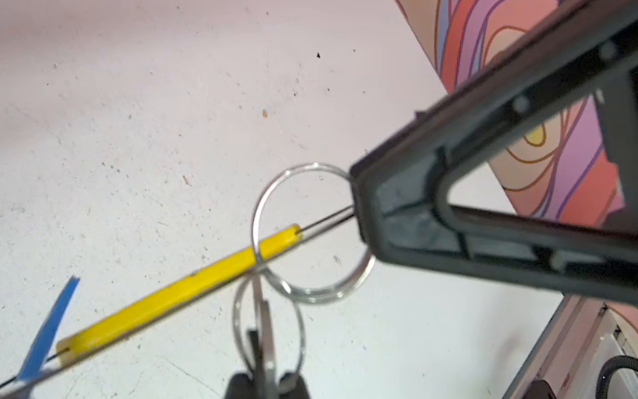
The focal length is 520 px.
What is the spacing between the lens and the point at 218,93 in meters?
0.447

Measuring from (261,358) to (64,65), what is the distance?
1.103ft

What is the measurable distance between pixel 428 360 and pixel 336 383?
0.111 metres

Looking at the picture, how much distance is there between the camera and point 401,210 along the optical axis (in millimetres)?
97

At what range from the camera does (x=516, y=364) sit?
1.926 ft

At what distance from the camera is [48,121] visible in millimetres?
339

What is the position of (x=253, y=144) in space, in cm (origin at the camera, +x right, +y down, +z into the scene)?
(-5.9, -4.7, 45.4)

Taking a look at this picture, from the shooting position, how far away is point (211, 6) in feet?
1.557

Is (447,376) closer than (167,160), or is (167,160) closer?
(167,160)

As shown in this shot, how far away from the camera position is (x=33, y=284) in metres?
0.307

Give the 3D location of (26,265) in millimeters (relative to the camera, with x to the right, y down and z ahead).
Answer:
(-177, 36, 306)

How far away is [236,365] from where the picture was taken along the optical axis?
1.248 ft

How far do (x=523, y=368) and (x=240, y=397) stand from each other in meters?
0.567

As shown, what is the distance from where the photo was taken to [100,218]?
0.345 meters

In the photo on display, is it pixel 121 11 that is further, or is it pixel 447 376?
pixel 447 376

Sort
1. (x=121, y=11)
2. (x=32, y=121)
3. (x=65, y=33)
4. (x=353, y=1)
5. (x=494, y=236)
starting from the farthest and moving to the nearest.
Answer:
(x=353, y=1)
(x=121, y=11)
(x=65, y=33)
(x=32, y=121)
(x=494, y=236)

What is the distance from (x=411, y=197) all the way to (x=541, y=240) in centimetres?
2.3
